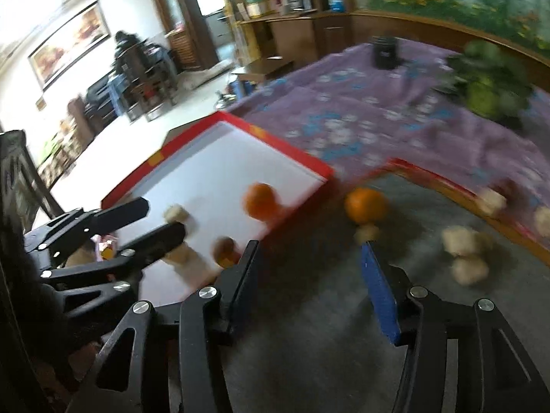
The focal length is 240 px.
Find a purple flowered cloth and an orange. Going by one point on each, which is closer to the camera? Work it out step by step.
Purple flowered cloth: pixel (356, 115), depth ≈ 32.8 cm
Orange: pixel (365, 204), depth ≈ 19.2 cm
Depths: 19.2 < 32.8
Answer: orange
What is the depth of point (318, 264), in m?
0.190
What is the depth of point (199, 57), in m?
2.981
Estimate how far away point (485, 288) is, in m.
0.143
